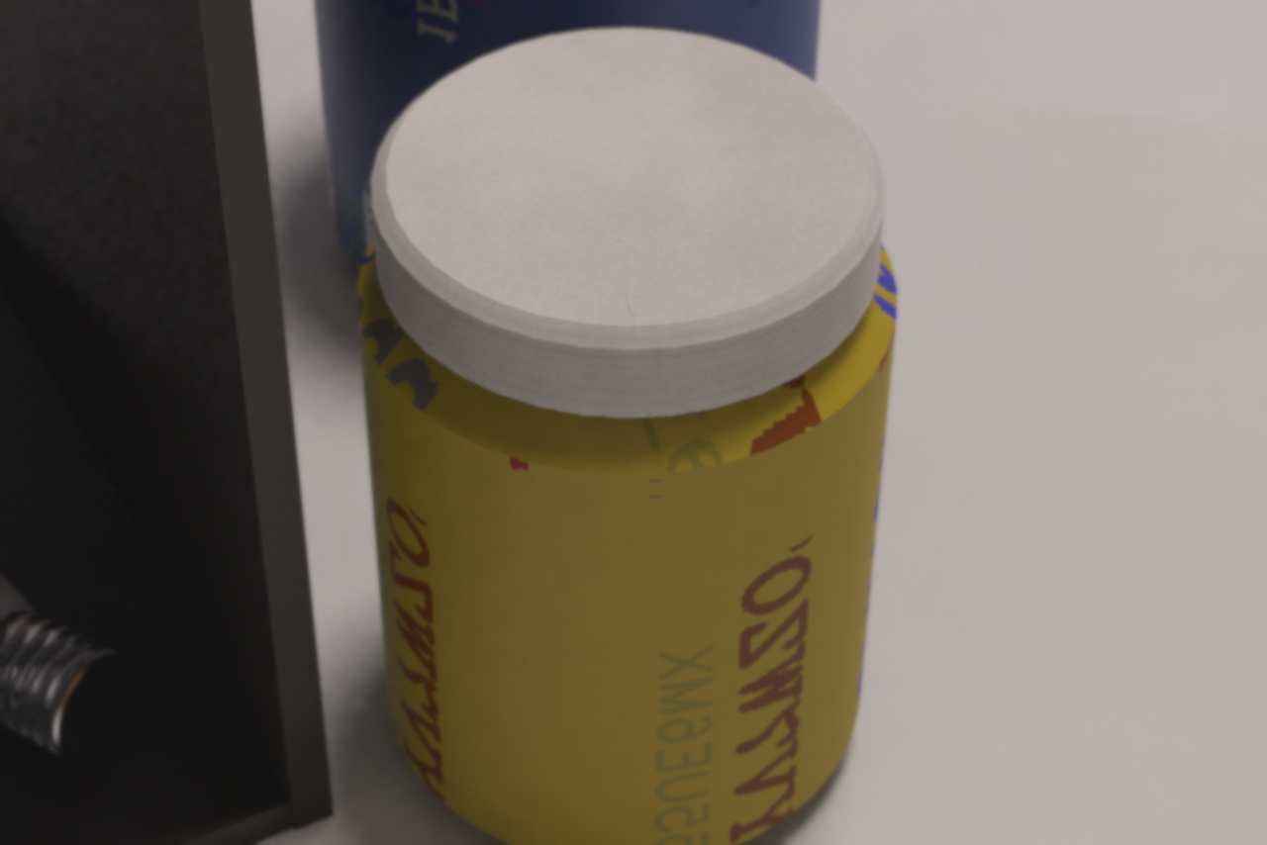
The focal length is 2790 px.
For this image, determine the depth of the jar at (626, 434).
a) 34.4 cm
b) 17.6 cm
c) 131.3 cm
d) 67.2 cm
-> a)
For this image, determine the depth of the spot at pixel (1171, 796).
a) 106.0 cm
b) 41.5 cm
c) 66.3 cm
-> b)
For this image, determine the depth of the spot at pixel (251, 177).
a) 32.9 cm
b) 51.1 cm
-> a)
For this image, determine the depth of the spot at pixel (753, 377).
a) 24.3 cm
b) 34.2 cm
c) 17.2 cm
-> b)
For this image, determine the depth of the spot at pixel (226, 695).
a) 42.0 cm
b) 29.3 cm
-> a)
